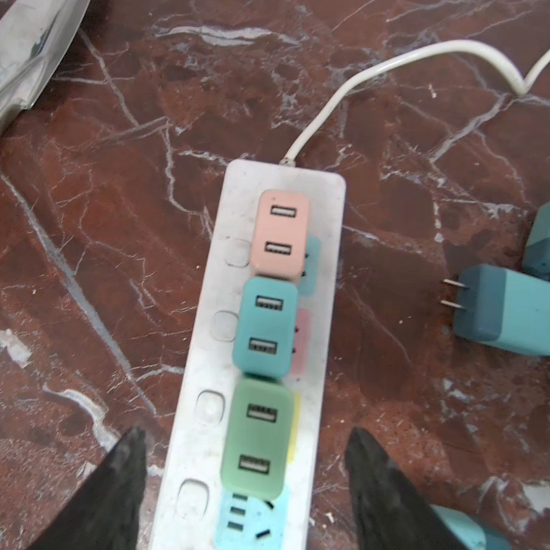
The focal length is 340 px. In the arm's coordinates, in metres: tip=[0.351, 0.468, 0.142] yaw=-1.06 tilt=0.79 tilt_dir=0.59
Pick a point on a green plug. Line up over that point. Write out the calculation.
Green plug: at (256, 440)
Going straight down, the gripper lands at: (254, 420)
Offset right in the picture: about 0.002 m
Offset up in the picture: about -0.007 m
Picture right, in the arm's axes = (cos(yaw), sin(yaw)) = (cos(-1.06), sin(-1.06)) = (0.489, -0.872)
Picture up, in the arm's axes = (-sin(yaw), cos(yaw)) = (0.872, 0.489)
Move = offset right * picture right + offset up * picture up = 0.002 * (0.489, -0.872) + (-0.007) * (0.872, 0.489) = (-0.005, -0.005) m
Target = tip + move = (0.351, 0.468) + (-0.005, -0.005) = (0.346, 0.463) m
Distance to move = sqrt((-0.005)^2 + (-0.005)^2) = 0.007 m
Lined up before the move (within 0.02 m)? 0.007 < 0.02, so yes
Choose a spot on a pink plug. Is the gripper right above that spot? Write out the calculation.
Pink plug: at (281, 235)
Going straight down, the gripper lands at: (254, 420)
Offset right in the picture: about 0.014 m
Offset up in the picture: about 0.076 m
Picture right, in the arm's axes = (cos(yaw), sin(yaw)) = (cos(-1.06), sin(-1.06)) = (0.489, -0.872)
Picture up, in the arm's axes = (-sin(yaw), cos(yaw)) = (0.872, 0.489)
Move = offset right * picture right + offset up * picture up = 0.014 * (0.489, -0.872) + 0.076 * (0.872, 0.489) = (0.073, 0.025) m
Target = tip + move = (0.351, 0.468) + (0.073, 0.025) = (0.424, 0.493) m
Distance to move = sqrt(0.073^2 + 0.025^2) = 0.077 m
Lined up (within 0.02 m)? 0.077 >= 0.02, so no
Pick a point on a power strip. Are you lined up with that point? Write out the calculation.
Power strip: at (205, 362)
Going straight down, the gripper lands at: (254, 420)
Offset right in the picture: about -0.029 m
Offset up in the picture: about 0.023 m
Picture right, in the arm's axes = (cos(yaw), sin(yaw)) = (cos(-1.06), sin(-1.06)) = (0.489, -0.872)
Picture up, in the arm's axes = (-sin(yaw), cos(yaw)) = (0.872, 0.489)
Move = offset right * picture right + offset up * picture up = -0.029 * (0.489, -0.872) + 0.023 * (0.872, 0.489) = (0.006, 0.037) m
Target = tip + move = (0.351, 0.468) + (0.006, 0.037) = (0.357, 0.505) m
Distance to move = sqrt(0.006^2 + 0.037^2) = 0.037 m
Lined up (within 0.02 m)? 0.037 >= 0.02, so no
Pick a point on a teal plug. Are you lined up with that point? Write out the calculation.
Teal plug: at (266, 326)
Going straight down, the gripper lands at: (254, 420)
Offset right in the picture: about 0.007 m
Offset up in the picture: about 0.036 m
Picture right, in the arm's axes = (cos(yaw), sin(yaw)) = (cos(-1.06), sin(-1.06)) = (0.489, -0.872)
Picture up, in the arm's axes = (-sin(yaw), cos(yaw)) = (0.872, 0.489)
Move = offset right * picture right + offset up * picture up = 0.007 * (0.489, -0.872) + 0.036 * (0.872, 0.489) = (0.035, 0.011) m
Target = tip + move = (0.351, 0.468) + (0.035, 0.011) = (0.386, 0.479) m
Distance to move = sqrt(0.035^2 + 0.011^2) = 0.037 m
Lined up (within 0.02 m)? 0.037 >= 0.02, so no
